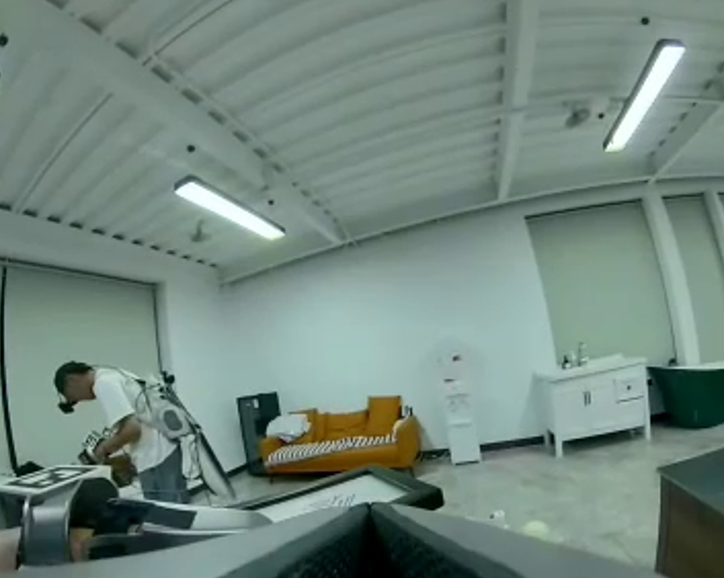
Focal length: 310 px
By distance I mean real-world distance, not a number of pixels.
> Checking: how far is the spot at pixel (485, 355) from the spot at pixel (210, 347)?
It comes to 338.4cm.
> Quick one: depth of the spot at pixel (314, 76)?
178.8cm.
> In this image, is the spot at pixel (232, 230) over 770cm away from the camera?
no
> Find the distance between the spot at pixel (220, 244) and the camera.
Its depth is about 370.5cm.
